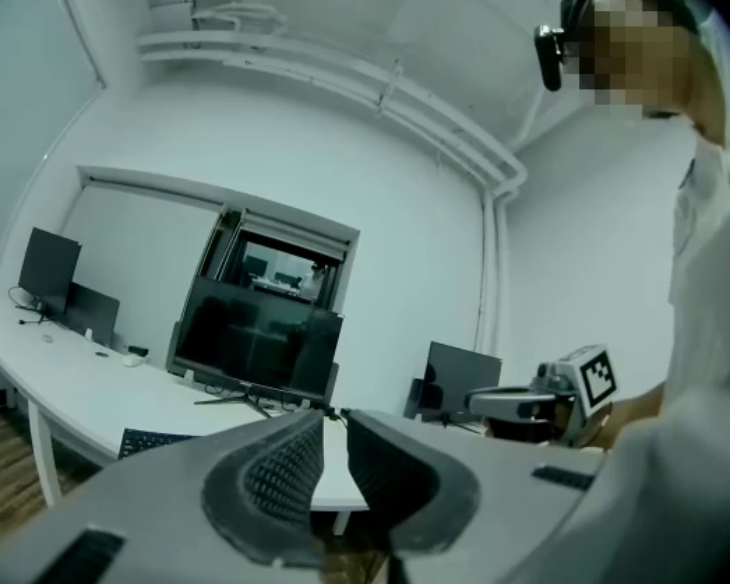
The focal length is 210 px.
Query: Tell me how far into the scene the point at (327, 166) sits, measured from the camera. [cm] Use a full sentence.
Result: The distance between the lens and the point at (327, 166) is 130.6 cm.
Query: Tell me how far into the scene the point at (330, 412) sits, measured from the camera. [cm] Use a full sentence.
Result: The distance between the lens and the point at (330, 412) is 80.1 cm.
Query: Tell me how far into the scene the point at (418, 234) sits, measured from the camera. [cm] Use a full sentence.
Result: The distance between the lens and the point at (418, 234) is 148.1 cm.
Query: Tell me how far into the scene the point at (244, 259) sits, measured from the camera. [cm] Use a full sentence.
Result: The distance between the lens and the point at (244, 259) is 128.1 cm.
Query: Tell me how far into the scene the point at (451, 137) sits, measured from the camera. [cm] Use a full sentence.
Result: The distance between the lens and the point at (451, 137) is 150.8 cm.
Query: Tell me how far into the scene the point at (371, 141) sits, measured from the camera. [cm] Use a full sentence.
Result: The distance between the lens and the point at (371, 141) is 152.7 cm.
